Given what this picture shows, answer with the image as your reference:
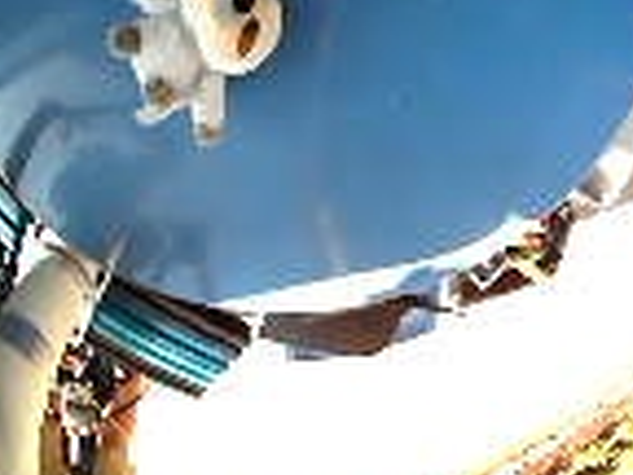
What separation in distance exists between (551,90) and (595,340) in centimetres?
333.0

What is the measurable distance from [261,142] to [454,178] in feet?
0.773

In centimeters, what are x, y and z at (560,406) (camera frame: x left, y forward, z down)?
(-251.2, 288.1, 207.2)

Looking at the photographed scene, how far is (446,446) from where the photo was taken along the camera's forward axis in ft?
8.713

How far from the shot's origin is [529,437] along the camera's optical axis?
10.284 ft

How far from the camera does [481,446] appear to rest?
2.866 m

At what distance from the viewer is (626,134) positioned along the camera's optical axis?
0.600 m

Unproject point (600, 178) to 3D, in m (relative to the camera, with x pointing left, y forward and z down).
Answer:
(-0.758, 0.667, -0.143)

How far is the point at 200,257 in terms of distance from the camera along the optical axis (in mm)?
409

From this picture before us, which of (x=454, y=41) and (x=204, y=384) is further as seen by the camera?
(x=204, y=384)

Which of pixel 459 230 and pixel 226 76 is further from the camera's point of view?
pixel 459 230

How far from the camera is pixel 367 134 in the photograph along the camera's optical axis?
349mm

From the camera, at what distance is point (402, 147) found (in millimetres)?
361

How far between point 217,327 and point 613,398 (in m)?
5.336

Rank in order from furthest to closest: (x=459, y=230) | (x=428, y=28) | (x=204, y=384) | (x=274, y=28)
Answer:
(x=204, y=384), (x=459, y=230), (x=428, y=28), (x=274, y=28)

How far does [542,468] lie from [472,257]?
5.248 metres

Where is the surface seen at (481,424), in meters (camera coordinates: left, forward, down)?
(-1.338, 2.609, 1.776)

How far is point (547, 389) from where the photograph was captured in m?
2.607

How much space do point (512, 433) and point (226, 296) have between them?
3.843 meters

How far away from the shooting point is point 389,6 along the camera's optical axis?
279 millimetres

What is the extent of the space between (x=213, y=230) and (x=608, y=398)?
5.291m

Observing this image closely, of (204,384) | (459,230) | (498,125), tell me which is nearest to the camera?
(498,125)

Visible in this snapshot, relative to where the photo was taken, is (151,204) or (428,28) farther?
(151,204)
